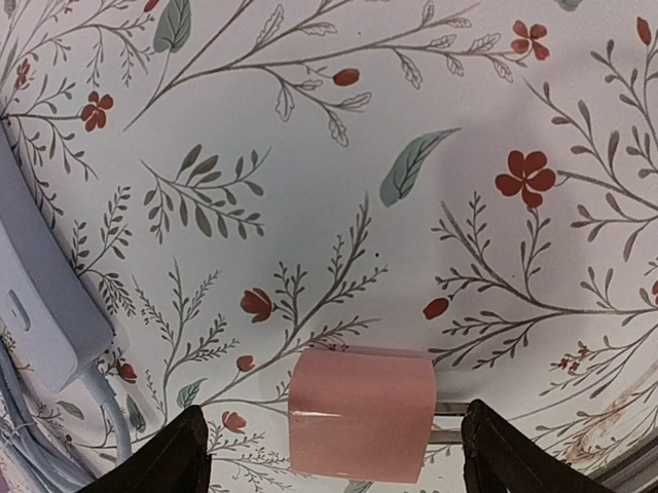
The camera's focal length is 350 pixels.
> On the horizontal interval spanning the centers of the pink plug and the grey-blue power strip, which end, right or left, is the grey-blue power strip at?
left
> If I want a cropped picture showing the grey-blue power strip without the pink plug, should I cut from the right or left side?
right
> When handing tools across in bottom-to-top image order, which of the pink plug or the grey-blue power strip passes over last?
the grey-blue power strip
